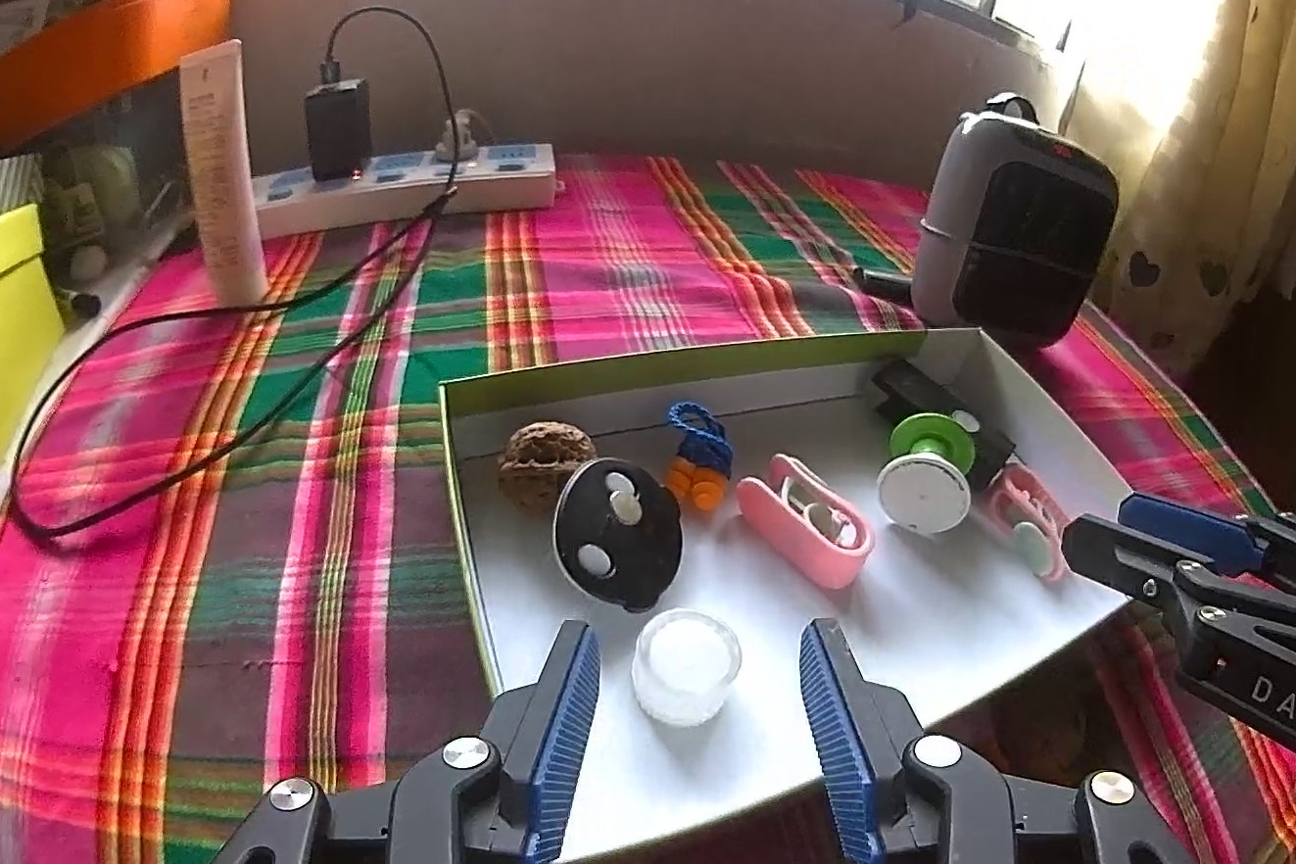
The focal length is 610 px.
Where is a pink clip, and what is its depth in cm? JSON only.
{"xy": [798, 512], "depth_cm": 20.0}
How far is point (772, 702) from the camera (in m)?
0.161
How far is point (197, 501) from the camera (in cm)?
16.9
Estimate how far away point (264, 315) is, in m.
0.247
